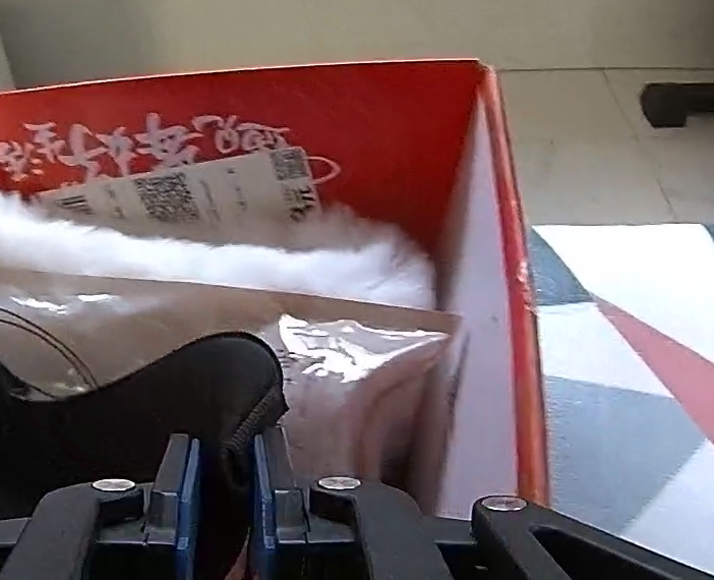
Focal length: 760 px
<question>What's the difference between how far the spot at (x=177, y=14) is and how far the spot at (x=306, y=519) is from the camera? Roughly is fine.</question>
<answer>141 cm</answer>
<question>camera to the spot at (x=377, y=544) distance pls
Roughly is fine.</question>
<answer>8 cm</answer>
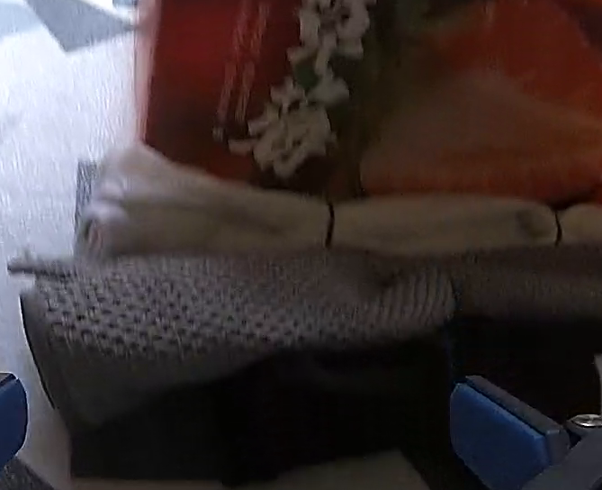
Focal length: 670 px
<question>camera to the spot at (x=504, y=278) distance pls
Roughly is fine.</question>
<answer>25 cm</answer>
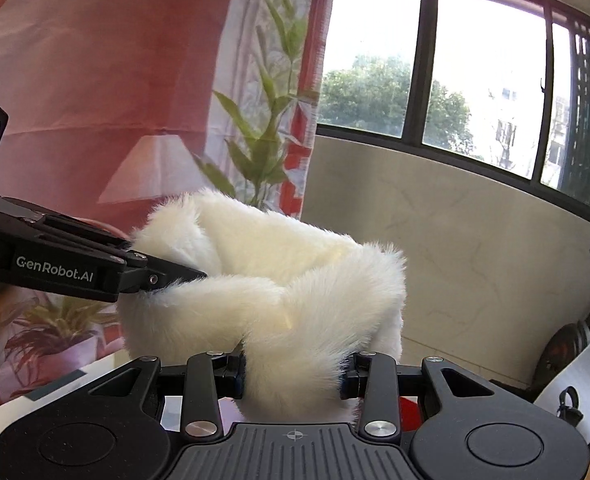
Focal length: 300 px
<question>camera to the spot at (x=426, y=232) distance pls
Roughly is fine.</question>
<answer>150 cm</answer>
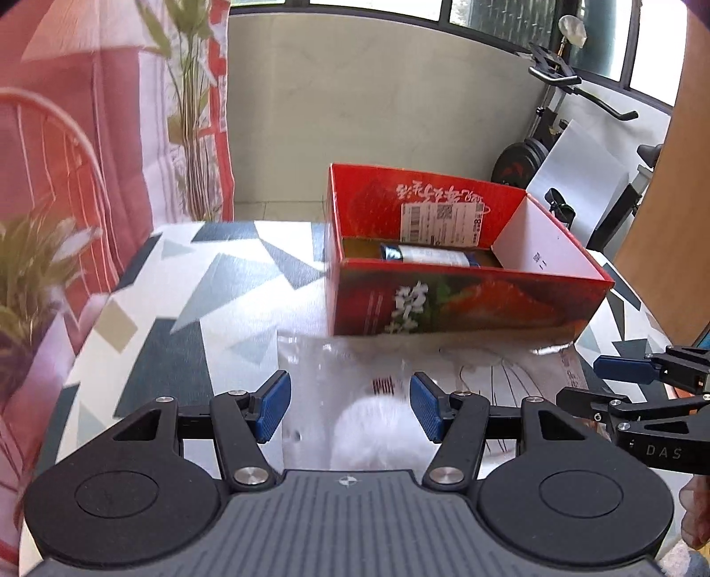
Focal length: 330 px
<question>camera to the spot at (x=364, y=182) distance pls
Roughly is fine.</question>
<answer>43 cm</answer>
